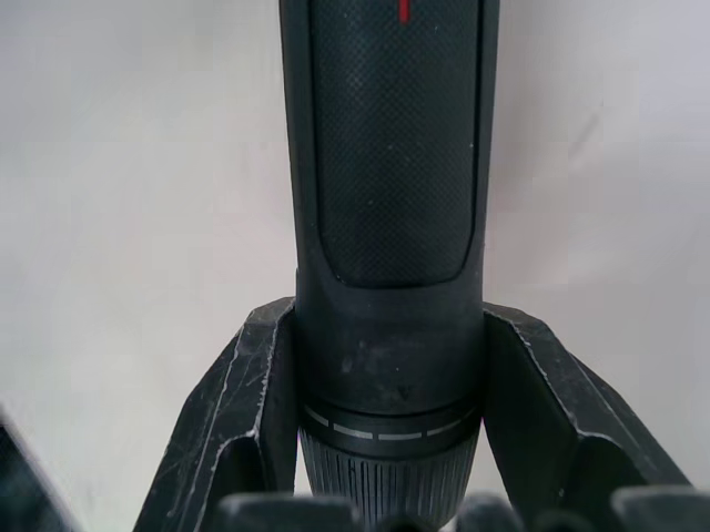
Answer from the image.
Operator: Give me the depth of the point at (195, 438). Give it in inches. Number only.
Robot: 2.3
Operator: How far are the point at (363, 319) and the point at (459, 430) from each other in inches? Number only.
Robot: 1.1
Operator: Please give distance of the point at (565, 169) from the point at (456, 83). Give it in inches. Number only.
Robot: 2.1
